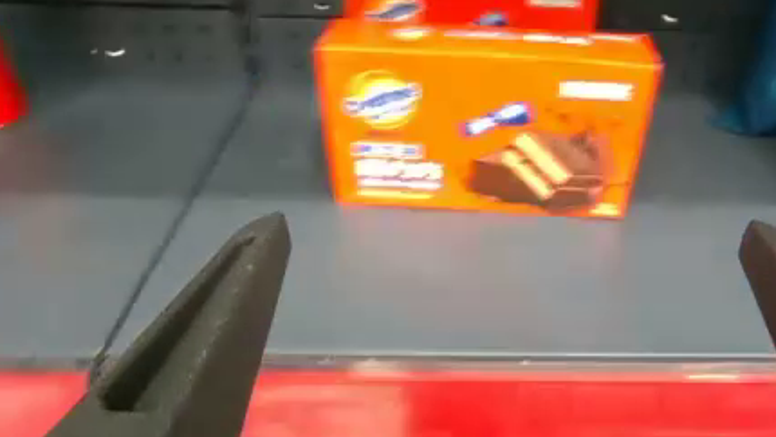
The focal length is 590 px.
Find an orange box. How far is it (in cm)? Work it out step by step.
Position in the image: (486, 118)
Opposite edges: (481, 209), (490, 29)
Size in pixels = sqrt((490 - 481)^2 + (209 - 29)^2) = 180 px
Real size: about 10.2 cm
Distance from the camera = focal length * real size / size in pixels = 590 * 10.2 / 180 = 33.4 cm
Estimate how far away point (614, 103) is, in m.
0.317
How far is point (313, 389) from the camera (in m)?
0.275
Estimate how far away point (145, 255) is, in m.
0.321
